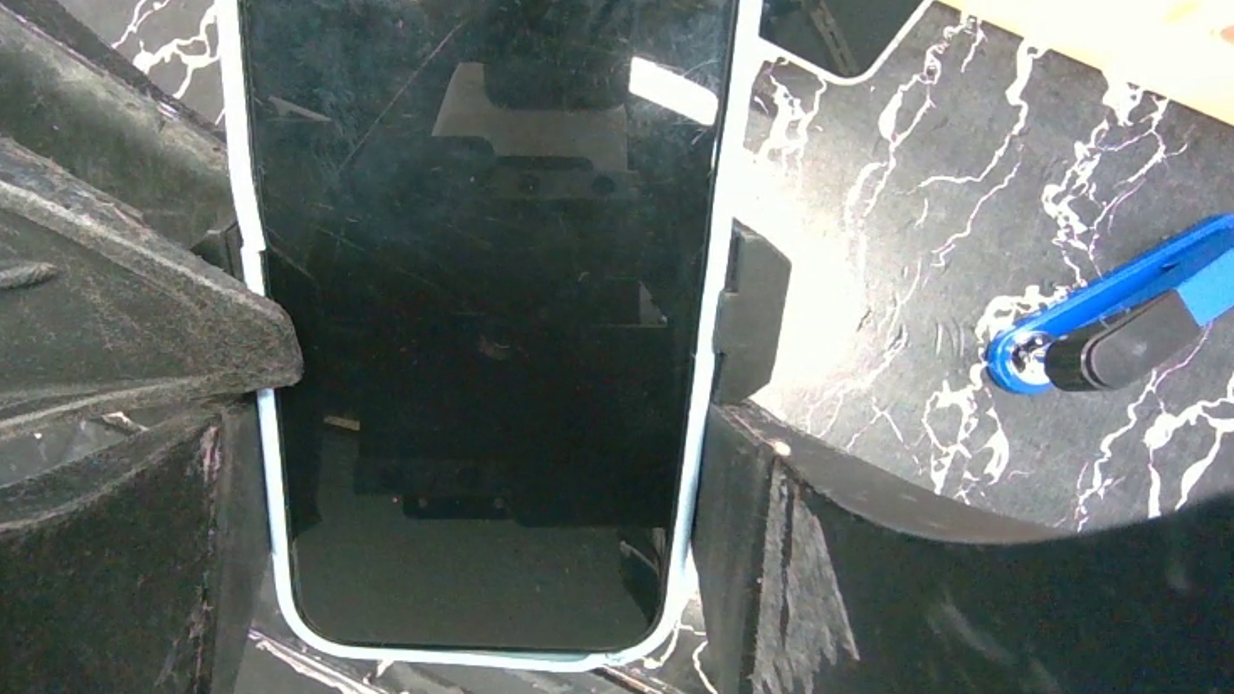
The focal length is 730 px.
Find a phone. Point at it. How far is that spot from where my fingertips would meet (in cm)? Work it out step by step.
Where the fingertips would meet: at (484, 384), depth ~ 14.9 cm
Phone: at (488, 51), depth ~ 9.9 cm
Ahead = object depth - fingertip depth = 9.9 - 14.9 = -5.0 cm
Right of the fingertips ~ 0.3 cm
Down from the fingertips ~ -5.1 cm
Straight-line distance = sqrt(ahead**2 + right**2 + down**2) = sqrt((-5.0)**2 + 0.3**2 + (-5.1)**2) = 7.1 cm
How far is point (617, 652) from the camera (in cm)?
13.3
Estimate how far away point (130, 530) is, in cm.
8.0
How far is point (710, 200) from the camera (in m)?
0.106
